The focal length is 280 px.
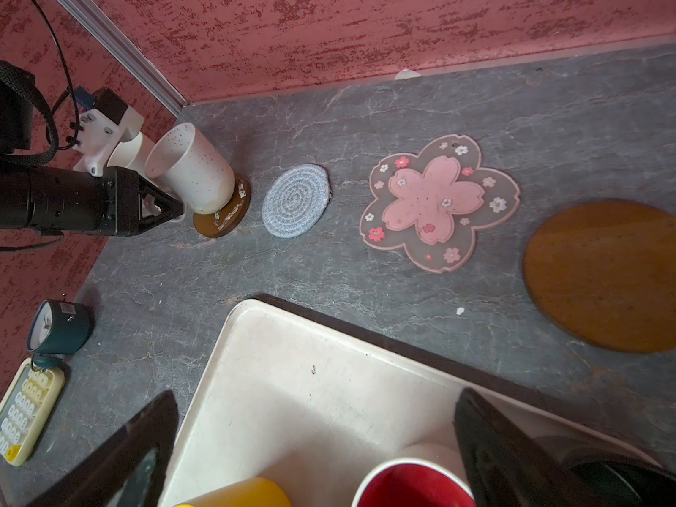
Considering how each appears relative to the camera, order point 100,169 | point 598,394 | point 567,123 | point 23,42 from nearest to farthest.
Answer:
point 598,394 → point 100,169 → point 567,123 → point 23,42

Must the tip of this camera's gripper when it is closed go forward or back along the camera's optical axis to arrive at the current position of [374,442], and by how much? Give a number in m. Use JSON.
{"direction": "forward", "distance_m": 0.155}

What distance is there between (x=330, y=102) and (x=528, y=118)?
0.867 ft

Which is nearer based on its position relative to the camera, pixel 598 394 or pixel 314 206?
pixel 598 394

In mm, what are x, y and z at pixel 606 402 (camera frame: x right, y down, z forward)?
(183, 96, 216)

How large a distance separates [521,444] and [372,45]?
0.466 meters

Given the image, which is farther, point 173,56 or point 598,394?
point 173,56

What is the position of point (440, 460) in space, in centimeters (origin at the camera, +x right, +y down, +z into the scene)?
(6.0, 11.6, 17.9)

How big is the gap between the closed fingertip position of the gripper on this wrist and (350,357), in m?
0.195

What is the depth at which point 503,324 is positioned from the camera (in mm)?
254

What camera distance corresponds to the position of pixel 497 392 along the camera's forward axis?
9.37 inches

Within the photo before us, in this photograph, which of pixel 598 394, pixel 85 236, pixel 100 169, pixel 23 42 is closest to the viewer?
pixel 598 394

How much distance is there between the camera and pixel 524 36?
1.150 feet

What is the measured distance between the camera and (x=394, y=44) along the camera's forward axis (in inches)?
15.84

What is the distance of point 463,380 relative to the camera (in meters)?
0.235

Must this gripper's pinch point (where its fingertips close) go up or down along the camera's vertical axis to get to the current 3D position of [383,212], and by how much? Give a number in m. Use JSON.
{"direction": "up", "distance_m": 0.093}

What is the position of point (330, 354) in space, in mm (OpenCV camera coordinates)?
(-9, 96, 293)

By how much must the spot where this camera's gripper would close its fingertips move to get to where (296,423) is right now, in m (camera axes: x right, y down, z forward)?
(-0.034, 0.106, 0.184)

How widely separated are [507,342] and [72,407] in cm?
59.0

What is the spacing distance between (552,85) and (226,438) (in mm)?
491

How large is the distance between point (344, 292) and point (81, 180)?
28.6cm

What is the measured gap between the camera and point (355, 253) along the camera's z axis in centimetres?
33.0

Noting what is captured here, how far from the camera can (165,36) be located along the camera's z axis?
0.513 metres

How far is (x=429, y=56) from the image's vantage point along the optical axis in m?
0.404

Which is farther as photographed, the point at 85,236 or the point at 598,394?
the point at 85,236

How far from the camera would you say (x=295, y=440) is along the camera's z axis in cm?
27.4

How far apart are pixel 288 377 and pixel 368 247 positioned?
0.157 m
